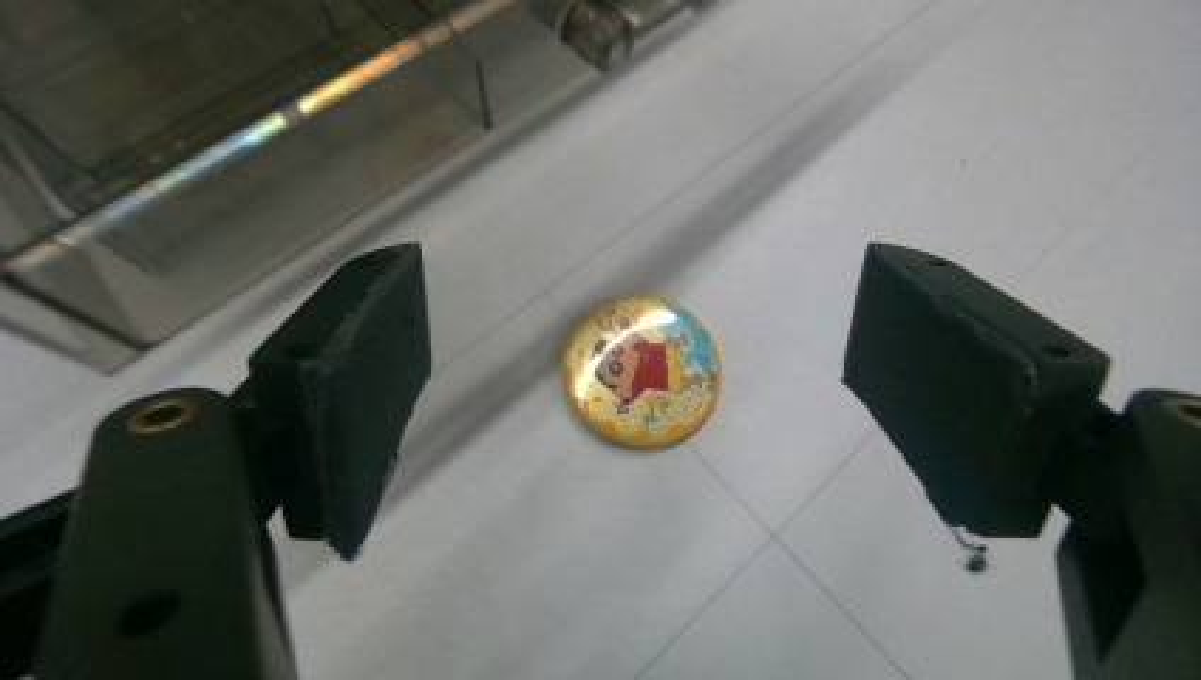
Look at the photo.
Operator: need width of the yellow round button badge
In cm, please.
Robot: 4.2 centimetres
